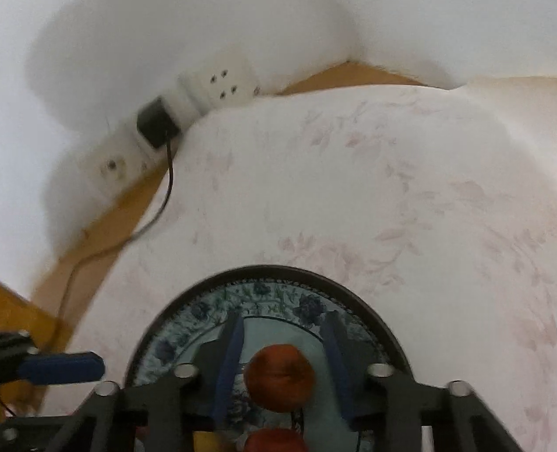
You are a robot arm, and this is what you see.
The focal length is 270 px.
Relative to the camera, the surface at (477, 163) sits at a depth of 15.8 centimeters.
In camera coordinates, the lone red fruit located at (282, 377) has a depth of 10.4 centimeters.
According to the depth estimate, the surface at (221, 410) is 6.7 centimeters from the camera.
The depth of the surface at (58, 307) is 27.8 centimeters.
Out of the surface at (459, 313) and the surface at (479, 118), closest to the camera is the surface at (459, 313).
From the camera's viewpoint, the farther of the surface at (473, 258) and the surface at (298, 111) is the surface at (298, 111).
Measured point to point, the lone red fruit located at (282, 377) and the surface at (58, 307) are 36.3 centimeters apart.
